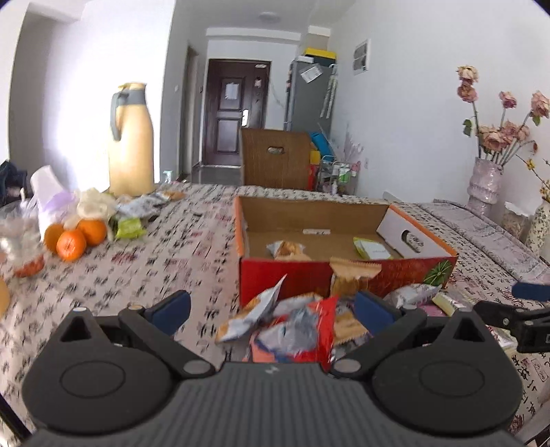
the red packet at [305, 333] to the surface at [418, 158] straight line:
148.4 centimeters
viewer distance to the tall yellow thermos at [130, 144]:
56.1 centimeters
viewer distance to the tan snack packet at [285, 249]:
37.3 centimeters
depth offset the red packet at [305, 333] relative to the surface at [165, 414]:
14.9 centimeters
deeper of the silver-orange packet at [248, 317] and the open cardboard box at [406, 275]:
the open cardboard box
distance between the tan snack packet at [285, 249] and the silver-orange packet at [248, 317]:
17.4 centimeters
distance camera to the surface at [219, 176]:
394.7 centimeters
the surface at [91, 281] depth value:
28.9 centimeters
